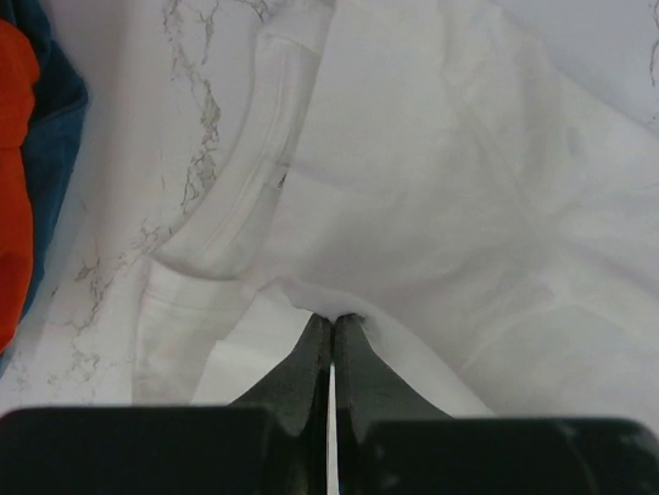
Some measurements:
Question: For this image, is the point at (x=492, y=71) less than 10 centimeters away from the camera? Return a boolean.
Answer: False

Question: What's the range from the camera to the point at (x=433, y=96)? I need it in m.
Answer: Roughly 0.270 meters.

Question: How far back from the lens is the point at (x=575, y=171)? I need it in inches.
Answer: Roughly 10.6 inches.

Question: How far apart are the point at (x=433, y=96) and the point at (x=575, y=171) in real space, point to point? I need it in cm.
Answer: Roughly 9.2 centimeters.

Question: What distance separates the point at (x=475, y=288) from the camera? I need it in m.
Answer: Roughly 0.276 meters.

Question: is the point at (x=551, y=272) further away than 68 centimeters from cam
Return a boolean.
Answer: False

